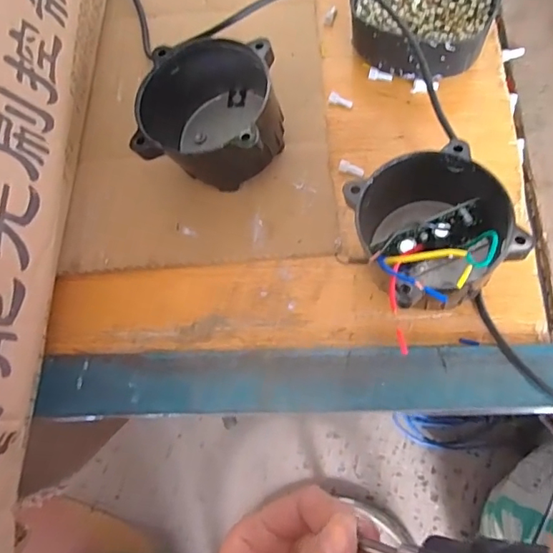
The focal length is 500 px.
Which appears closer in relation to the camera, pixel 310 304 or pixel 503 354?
pixel 503 354

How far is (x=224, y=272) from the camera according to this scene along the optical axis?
0.375 m

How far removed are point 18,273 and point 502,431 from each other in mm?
961

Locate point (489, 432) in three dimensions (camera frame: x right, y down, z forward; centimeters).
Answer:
(43.6, 31.4, 100.9)

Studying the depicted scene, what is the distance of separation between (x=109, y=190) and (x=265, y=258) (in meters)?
0.137

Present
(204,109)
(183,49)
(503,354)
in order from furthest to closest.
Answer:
(204,109) > (183,49) > (503,354)

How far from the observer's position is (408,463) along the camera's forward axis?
1029 mm

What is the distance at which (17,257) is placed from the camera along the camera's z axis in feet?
1.040

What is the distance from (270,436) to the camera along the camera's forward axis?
1.076 metres

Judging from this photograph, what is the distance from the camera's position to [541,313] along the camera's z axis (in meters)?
0.332

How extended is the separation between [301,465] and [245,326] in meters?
0.780

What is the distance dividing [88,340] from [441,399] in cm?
24.7

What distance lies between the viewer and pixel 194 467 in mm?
1083

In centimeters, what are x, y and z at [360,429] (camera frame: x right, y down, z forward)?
(17.7, 31.0, 105.4)

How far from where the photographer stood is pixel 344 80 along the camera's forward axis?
410 mm

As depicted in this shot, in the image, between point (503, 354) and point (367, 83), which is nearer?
point (503, 354)

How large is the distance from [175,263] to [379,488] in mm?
825

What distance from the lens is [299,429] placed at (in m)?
1.071

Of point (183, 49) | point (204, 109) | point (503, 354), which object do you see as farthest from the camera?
point (204, 109)

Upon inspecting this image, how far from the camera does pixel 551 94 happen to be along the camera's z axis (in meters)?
0.378

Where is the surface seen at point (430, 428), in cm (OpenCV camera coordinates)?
(31.9, 30.8, 103.3)

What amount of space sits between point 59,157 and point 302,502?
0.880 feet
